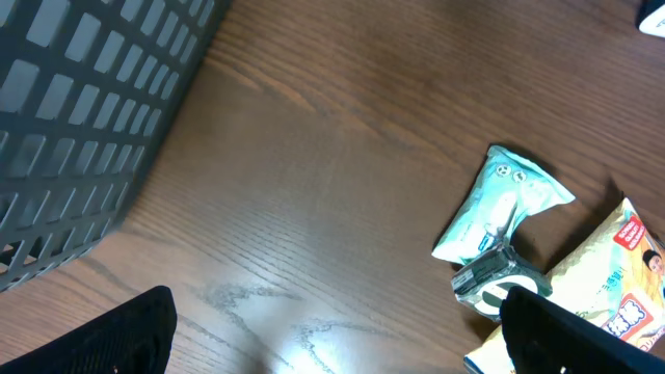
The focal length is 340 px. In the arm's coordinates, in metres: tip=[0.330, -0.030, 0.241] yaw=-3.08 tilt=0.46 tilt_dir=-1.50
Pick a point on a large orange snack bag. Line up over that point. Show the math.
Large orange snack bag: at (606, 278)
Spot straight below the gripper: (333, 222)
Offset right in the image ≈ 0.237 m
Offset up in the image ≈ -0.041 m
Image right, in the arm's axes = (cos(yaw), sin(yaw)) = (cos(-3.08), sin(-3.08)) = (-0.998, -0.062)
Image up, in the arm's axes = (-sin(yaw), cos(yaw)) = (0.062, -0.998)
Move = offset right × image right + offset up × image up = 0.237 × (-0.998, -0.062) + (-0.041) × (0.062, -0.998) = (-0.239, 0.026) m
New position = tip + move = (0.330, -0.030) + (-0.239, 0.026) = (0.091, -0.004) m
Length of the move = √((-0.239)² + 0.026²) = 0.240 m
Lined up to begin with (within 0.02 m)? 0.240 ≥ 0.02, so no
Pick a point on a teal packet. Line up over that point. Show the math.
Teal packet: at (515, 191)
Spot straight below the gripper: (333, 222)
Offset right in the image ≈ 0.168 m
Offset up in the image ≈ 0.034 m
Image right, in the arm's axes = (cos(yaw), sin(yaw)) = (cos(-3.08), sin(-3.08)) = (-0.998, -0.062)
Image up, in the arm's axes = (-sin(yaw), cos(yaw)) = (0.062, -0.998)
Move = offset right × image right + offset up × image up = 0.168 × (-0.998, -0.062) + 0.034 × (0.062, -0.998) = (-0.166, -0.044) m
New position = tip + move = (0.330, -0.030) + (-0.166, -0.044) = (0.164, -0.074) m
Length of the move = √((-0.166)² + (-0.044)²) = 0.172 m
Lined up to begin with (within 0.02 m)? 0.172 ≥ 0.02, so no
